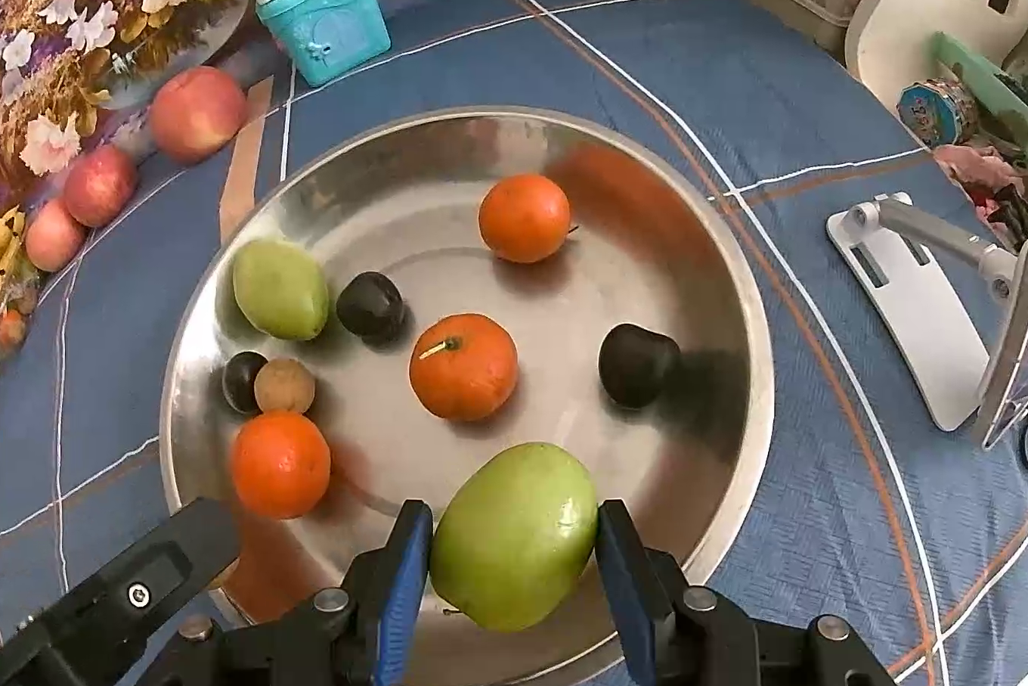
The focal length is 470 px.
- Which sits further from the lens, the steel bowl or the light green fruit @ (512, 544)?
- the steel bowl
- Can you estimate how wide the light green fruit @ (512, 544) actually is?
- 3.6cm
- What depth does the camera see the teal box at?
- 21.8cm
